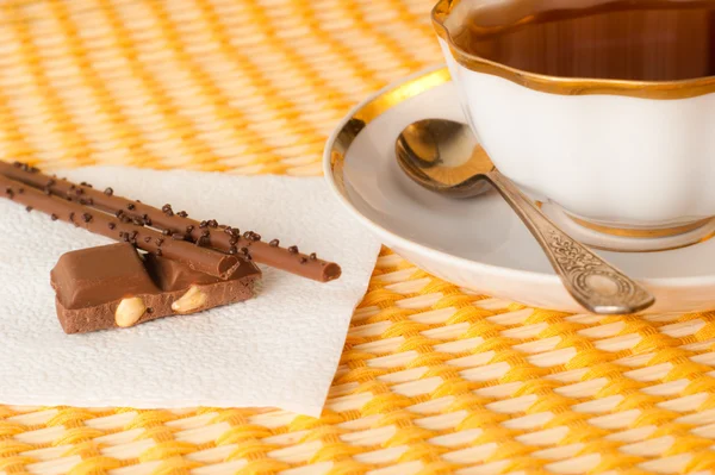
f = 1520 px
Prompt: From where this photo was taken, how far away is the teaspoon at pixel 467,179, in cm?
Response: I'd estimate 55.9 cm.

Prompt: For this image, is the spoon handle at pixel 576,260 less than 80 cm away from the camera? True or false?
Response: true

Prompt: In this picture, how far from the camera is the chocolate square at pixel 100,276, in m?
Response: Roughly 0.515 m.

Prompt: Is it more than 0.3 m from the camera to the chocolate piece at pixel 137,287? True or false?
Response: true

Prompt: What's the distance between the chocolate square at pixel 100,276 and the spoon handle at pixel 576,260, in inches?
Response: Estimated: 6.3 in.

